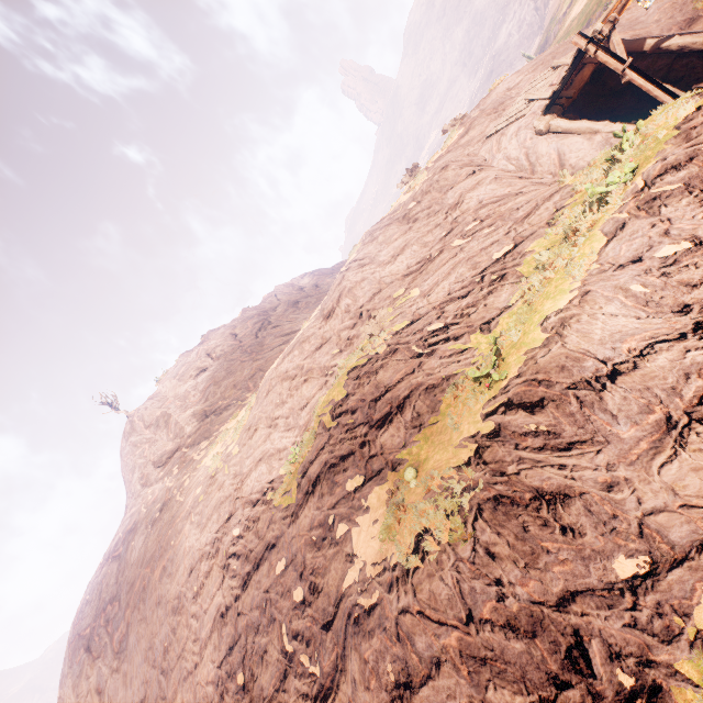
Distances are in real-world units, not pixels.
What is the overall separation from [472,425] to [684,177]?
191 inches

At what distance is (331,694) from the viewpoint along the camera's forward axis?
5660 mm

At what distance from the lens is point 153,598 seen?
15555 millimetres

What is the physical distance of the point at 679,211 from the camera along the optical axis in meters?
5.13

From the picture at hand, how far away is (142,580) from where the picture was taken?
17.3 meters

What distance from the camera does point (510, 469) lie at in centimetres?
482

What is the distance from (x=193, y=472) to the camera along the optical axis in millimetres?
19438

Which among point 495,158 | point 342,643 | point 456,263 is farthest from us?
point 495,158

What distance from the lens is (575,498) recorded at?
425 cm

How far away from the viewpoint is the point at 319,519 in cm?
795

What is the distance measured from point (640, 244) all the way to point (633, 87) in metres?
13.6

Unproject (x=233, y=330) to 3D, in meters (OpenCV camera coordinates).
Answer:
(-12.52, -2.27, 37.28)

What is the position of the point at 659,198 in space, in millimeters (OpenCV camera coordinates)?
(4691, -2333, 5352)

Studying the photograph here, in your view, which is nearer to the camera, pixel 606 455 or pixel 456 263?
pixel 606 455

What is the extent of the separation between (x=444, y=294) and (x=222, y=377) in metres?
26.1

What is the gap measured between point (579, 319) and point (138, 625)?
21184mm

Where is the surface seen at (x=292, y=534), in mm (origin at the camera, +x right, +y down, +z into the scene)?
(-1438, 4476, 8602)

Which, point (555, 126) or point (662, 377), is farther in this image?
point (555, 126)

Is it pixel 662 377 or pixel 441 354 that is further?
pixel 441 354

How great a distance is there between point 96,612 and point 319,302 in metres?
29.5

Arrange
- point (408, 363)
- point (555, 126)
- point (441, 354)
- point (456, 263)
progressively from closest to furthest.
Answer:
point (441, 354) < point (408, 363) < point (456, 263) < point (555, 126)

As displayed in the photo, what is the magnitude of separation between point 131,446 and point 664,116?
37484mm

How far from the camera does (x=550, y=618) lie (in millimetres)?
3834
